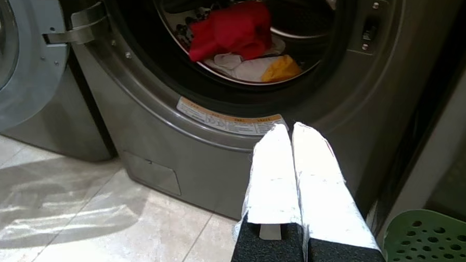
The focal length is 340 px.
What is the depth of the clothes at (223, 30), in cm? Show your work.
Physical span ≈ 17.3 cm
Opposite edges: (192, 32), (270, 29)
Apparent span = √((270 - 192)² + (32 - 29)²) = 78 px
Depth = focal length × physical span / apparent span = 340 × 17.3 / 78 = 75.4 cm
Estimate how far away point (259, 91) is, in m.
0.703
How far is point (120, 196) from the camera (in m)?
0.943
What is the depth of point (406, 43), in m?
0.438
